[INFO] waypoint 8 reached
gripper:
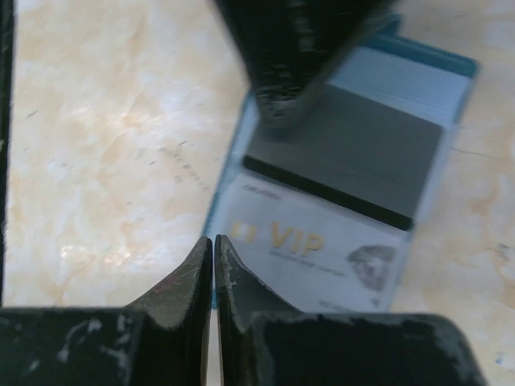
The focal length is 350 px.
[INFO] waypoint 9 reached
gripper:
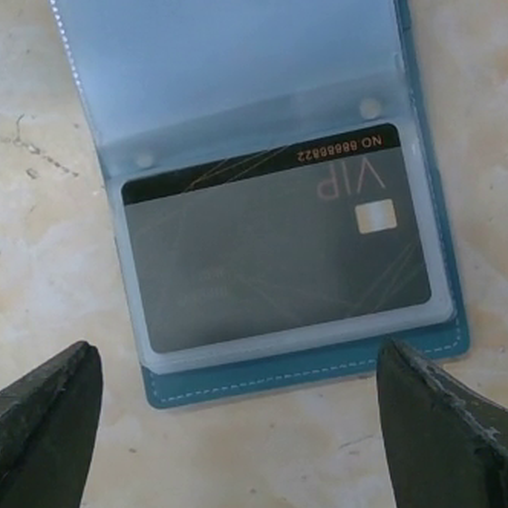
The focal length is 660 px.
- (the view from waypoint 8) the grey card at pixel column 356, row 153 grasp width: 0.069 m.
